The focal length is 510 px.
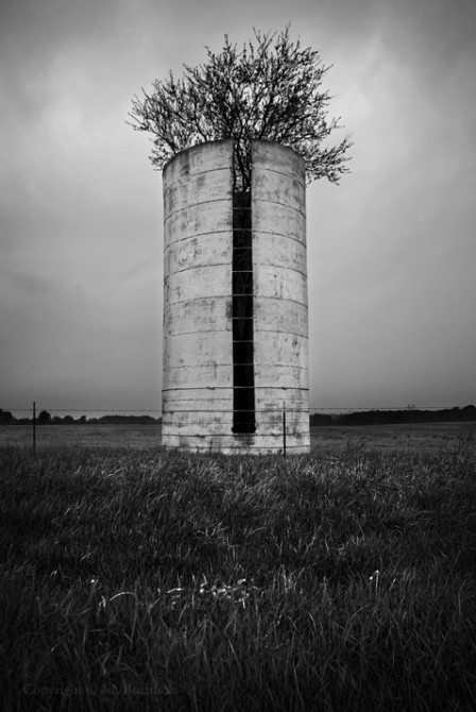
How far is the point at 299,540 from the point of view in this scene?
4207mm

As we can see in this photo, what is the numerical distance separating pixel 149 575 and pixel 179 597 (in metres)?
0.77

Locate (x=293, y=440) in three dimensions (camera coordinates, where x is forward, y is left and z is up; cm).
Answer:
(1243, -137, -207)

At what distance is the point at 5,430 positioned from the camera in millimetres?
22156

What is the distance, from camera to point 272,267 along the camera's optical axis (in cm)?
1246

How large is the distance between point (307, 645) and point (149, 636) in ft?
2.37

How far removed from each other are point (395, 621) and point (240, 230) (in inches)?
440

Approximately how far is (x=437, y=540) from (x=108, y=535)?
2901 millimetres

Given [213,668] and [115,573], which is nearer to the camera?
[213,668]

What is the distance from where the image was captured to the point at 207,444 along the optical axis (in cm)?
1191

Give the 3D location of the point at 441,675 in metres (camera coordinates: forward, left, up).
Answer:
(2.04, -0.82, -1.29)

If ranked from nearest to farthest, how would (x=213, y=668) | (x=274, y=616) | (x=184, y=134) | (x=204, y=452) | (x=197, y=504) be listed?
(x=213, y=668), (x=274, y=616), (x=197, y=504), (x=204, y=452), (x=184, y=134)

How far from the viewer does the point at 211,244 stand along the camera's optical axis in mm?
12398

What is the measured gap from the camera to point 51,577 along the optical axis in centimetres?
326

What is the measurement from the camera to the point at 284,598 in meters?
2.82

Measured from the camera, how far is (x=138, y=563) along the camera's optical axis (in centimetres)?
362

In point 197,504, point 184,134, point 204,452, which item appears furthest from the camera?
point 184,134

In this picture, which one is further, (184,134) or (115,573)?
(184,134)

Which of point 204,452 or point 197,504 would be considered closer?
point 197,504

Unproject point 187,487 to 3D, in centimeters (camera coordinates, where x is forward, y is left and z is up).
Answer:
(551, 55, -143)

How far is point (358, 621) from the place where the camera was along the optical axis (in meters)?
2.49

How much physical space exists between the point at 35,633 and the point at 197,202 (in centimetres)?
1165

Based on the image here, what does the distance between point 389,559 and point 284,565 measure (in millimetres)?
887
